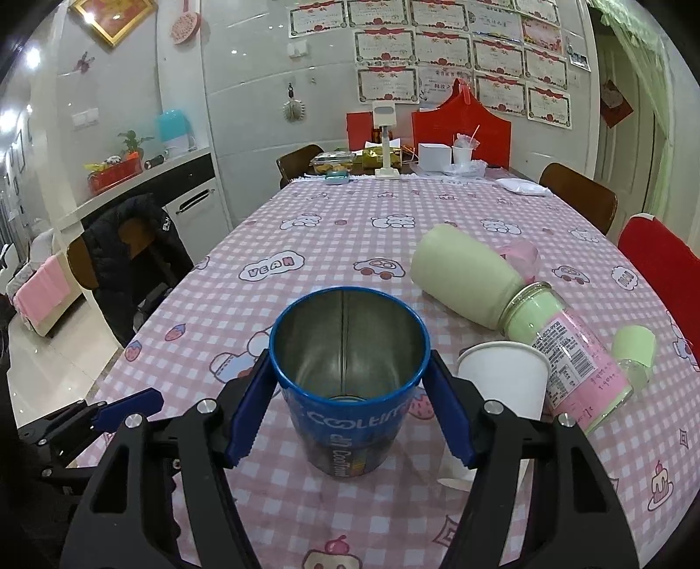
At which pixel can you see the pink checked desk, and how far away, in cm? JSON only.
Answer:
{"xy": [332, 245], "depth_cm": 42.0}

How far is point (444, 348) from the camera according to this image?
0.240 m

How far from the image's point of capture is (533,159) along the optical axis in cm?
101.9

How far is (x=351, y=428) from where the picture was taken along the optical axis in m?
0.097

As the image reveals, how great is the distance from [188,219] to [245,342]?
47.60 inches

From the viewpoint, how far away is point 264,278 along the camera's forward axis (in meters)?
0.357

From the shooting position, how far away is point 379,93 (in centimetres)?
100.2

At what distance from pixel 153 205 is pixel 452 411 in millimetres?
1092

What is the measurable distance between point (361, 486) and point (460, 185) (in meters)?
0.725

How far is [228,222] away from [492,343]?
1.638 metres

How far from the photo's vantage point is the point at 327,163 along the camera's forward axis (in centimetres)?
83.5

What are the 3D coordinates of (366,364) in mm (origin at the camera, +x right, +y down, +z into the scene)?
(10, 44, 147)

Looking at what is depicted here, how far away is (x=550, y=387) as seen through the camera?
147 millimetres

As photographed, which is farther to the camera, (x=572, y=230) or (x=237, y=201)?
(x=237, y=201)

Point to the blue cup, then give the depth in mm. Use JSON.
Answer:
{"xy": [347, 376], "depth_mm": 153}

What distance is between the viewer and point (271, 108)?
1102 millimetres

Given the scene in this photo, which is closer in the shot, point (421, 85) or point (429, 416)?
point (429, 416)

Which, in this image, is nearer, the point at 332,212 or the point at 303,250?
the point at 303,250

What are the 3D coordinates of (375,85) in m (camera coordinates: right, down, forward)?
(0.122, -0.910, 0.981)
